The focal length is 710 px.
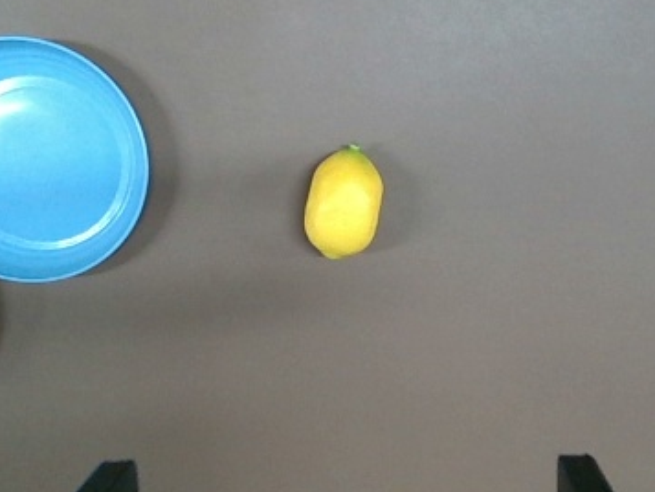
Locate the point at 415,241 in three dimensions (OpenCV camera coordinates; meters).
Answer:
(0.076, -0.004, 0.604)

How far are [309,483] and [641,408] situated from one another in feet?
1.014

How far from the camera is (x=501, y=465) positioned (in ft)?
2.116

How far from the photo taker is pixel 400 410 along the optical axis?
2.096 ft

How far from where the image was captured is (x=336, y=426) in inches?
25.44

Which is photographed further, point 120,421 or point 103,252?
point 120,421

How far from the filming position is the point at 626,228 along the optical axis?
0.589m

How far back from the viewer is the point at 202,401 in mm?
648

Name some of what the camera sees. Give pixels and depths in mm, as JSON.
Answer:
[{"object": "lemon", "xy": [344, 202], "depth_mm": 526}, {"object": "blue plate", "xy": [22, 155], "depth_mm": 600}]

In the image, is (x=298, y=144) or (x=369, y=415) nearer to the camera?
(x=298, y=144)

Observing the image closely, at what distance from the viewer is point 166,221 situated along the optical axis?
2.013 feet

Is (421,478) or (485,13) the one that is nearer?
(485,13)

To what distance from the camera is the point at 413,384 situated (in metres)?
0.633

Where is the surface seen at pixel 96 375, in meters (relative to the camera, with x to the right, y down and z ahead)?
(-0.200, 0.112, 0.649)

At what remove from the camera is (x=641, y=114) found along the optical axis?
0.567 m

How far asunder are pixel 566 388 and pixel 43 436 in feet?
1.535

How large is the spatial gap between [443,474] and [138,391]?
282 mm

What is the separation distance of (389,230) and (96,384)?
0.292 meters
